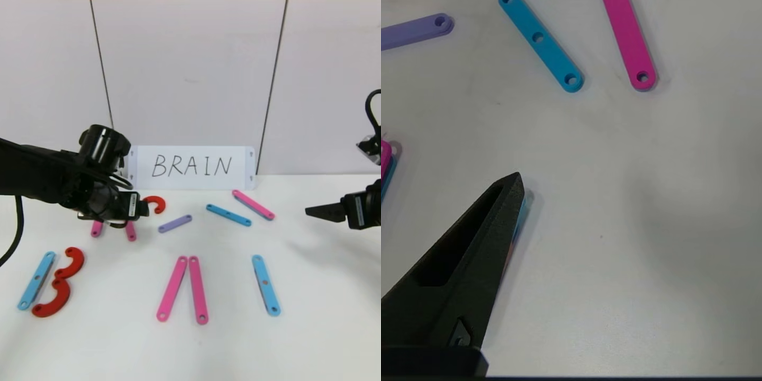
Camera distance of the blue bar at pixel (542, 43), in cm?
29.4 cm
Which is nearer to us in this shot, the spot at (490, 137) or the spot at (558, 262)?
the spot at (558, 262)
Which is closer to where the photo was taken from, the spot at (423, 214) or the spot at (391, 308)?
the spot at (391, 308)
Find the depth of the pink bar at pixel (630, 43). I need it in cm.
26.6 cm
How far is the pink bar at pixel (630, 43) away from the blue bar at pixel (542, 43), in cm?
7.4 cm
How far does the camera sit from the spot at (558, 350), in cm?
24.3 cm
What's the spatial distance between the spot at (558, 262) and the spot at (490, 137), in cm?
11.8 cm
